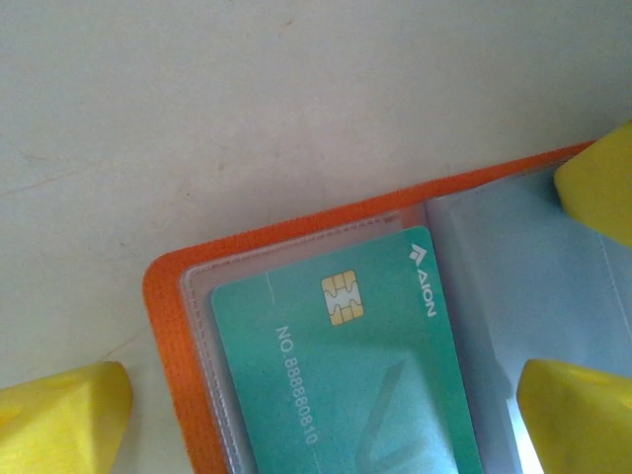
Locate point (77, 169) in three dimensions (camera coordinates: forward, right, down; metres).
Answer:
(0.095, -0.059, -0.017)

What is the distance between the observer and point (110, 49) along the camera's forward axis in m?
0.095

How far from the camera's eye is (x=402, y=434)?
92 mm

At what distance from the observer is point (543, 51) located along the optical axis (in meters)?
0.113

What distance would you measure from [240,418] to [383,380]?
3.3cm

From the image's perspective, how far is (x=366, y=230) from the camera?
9.2 centimetres

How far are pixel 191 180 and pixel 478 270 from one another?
0.078m

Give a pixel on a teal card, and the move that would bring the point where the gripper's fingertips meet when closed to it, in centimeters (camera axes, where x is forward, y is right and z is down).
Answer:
[346,386], offset (-0.6, 0.5, -0.1)

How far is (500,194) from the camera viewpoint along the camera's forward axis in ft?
0.338

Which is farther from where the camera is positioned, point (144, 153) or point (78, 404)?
point (144, 153)

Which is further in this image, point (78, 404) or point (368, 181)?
point (368, 181)

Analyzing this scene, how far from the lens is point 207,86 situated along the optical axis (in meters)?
0.099

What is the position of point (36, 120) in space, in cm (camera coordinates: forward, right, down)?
(9.3, -6.8, -2.8)

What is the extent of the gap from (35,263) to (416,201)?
97 mm

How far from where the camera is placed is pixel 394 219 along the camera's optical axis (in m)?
0.097

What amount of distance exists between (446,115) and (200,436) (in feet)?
0.337

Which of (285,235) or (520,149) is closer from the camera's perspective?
(285,235)

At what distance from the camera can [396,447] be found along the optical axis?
0.092 meters
